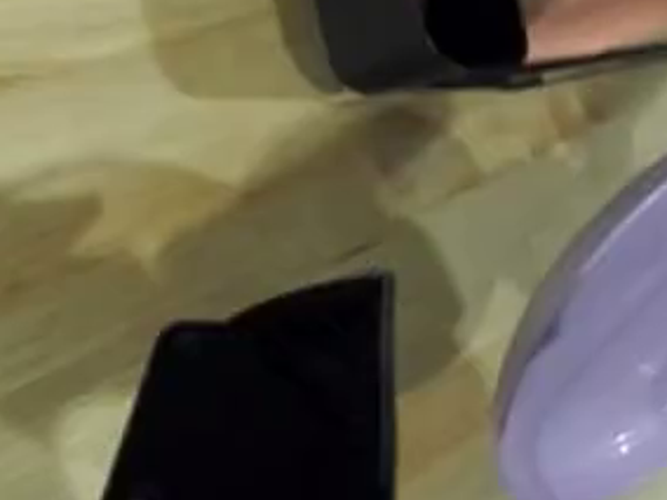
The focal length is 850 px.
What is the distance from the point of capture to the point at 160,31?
42.0cm

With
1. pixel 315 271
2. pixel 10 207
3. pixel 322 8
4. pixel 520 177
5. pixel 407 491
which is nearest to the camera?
pixel 10 207

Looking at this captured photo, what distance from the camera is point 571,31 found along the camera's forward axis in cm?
52.2

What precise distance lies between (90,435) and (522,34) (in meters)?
0.269

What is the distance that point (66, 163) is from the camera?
1.304ft

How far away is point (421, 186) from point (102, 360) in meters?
0.207

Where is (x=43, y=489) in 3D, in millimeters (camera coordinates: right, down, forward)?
(-128, 106, 395)

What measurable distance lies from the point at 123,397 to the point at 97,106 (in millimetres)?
137

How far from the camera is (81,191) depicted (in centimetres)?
40.2

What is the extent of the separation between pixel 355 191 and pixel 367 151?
0.025 metres

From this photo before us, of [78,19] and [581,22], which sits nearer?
[78,19]

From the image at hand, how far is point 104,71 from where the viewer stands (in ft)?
1.331

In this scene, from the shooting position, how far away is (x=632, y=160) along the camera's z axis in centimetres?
61.0

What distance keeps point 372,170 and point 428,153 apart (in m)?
0.043

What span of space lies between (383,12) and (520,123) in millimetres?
206

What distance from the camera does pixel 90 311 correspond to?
404mm

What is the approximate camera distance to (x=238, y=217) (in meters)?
0.443

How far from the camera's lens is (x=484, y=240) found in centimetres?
53.3

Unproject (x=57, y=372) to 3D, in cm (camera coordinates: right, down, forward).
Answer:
(-12.3, 5.5, 39.7)

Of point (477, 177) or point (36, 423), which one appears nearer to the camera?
point (36, 423)

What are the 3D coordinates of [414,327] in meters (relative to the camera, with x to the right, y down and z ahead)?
(0.048, 0.045, 0.503)

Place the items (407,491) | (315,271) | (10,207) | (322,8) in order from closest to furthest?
(10,207) < (322,8) < (315,271) < (407,491)

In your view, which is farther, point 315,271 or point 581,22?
point 581,22
